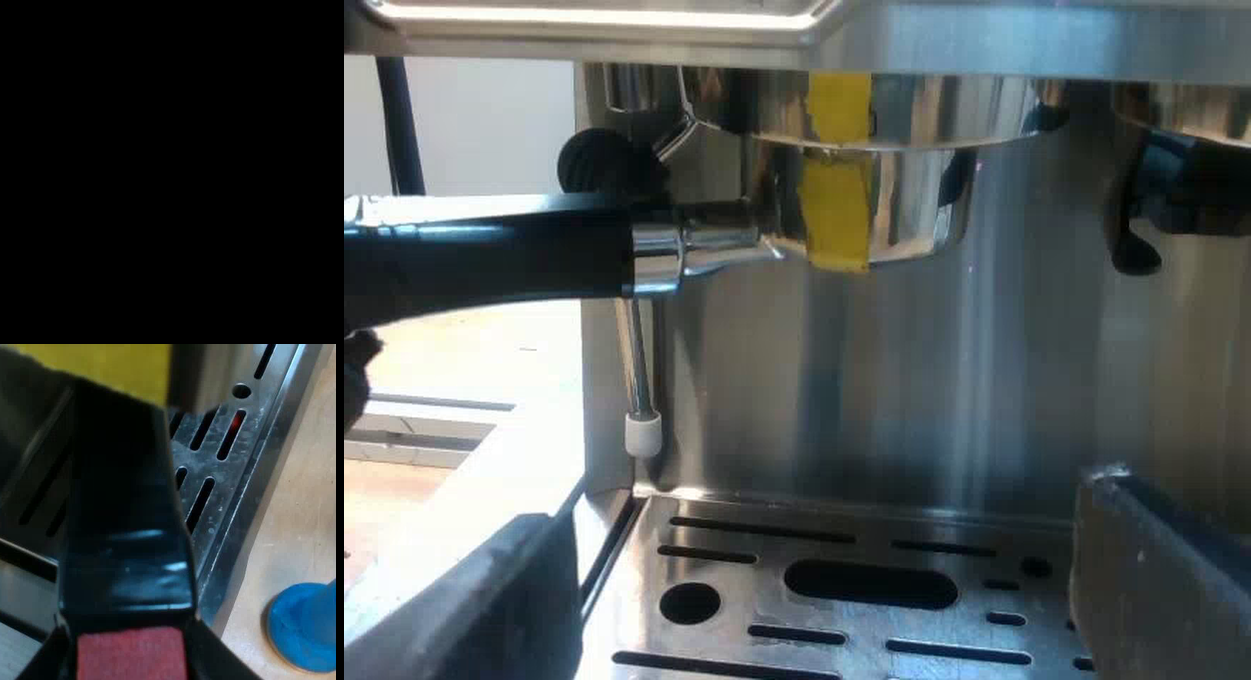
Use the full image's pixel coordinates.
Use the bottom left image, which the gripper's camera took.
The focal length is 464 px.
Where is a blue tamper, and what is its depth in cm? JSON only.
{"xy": [309, 627], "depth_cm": 24.4}
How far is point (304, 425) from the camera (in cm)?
33.3
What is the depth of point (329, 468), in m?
0.32
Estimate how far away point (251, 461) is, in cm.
25.6
